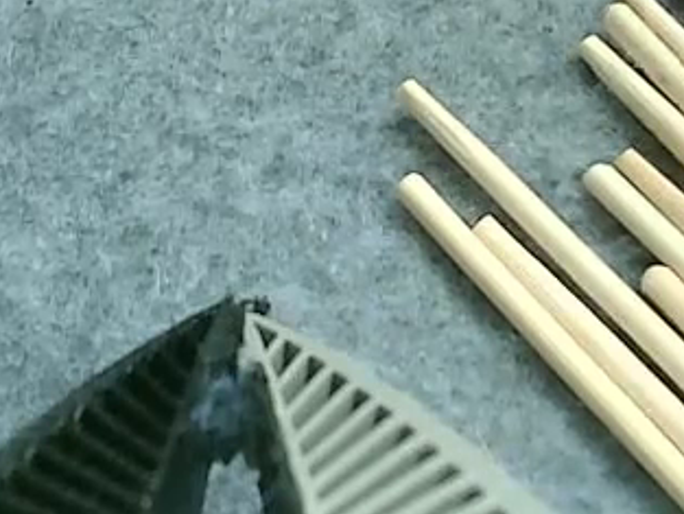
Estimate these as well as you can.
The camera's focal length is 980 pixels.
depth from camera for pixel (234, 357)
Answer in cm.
12.7 centimetres
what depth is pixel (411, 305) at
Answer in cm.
16.5 centimetres
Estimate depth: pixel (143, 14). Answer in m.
0.185 metres
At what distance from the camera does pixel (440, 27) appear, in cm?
18.1 centimetres
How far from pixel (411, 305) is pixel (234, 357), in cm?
4.6 centimetres
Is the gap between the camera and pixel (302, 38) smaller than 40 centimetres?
yes
